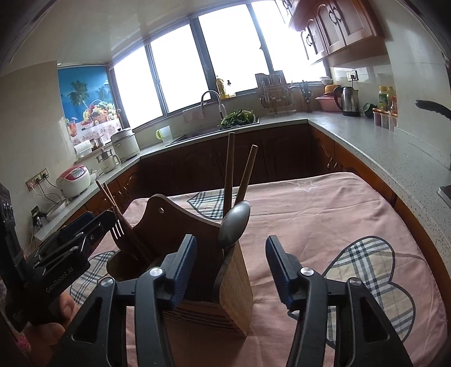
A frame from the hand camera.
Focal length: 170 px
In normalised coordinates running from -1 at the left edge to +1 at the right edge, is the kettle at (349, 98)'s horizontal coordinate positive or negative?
positive

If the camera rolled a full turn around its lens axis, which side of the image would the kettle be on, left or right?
right

